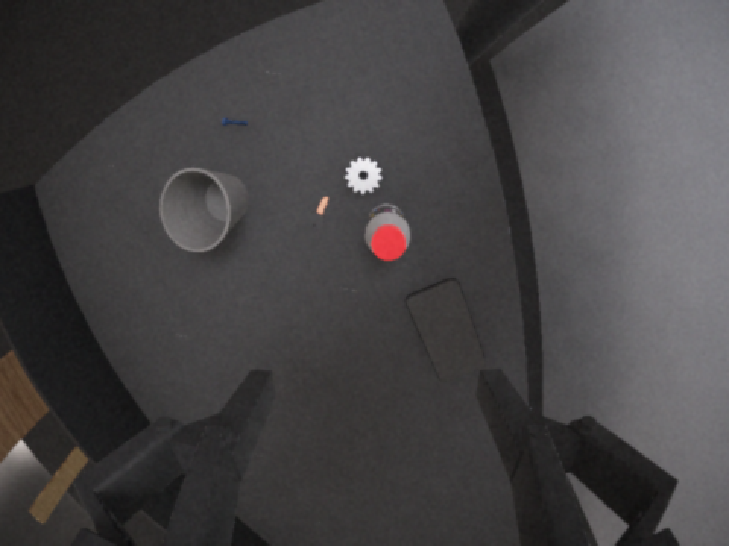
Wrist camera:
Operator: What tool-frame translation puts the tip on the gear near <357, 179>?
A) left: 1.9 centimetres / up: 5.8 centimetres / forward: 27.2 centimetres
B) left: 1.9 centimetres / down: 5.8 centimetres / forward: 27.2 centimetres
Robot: A
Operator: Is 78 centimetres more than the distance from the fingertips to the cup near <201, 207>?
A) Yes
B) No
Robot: A
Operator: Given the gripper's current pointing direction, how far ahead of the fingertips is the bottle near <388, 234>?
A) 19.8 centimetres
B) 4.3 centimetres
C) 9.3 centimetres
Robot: A
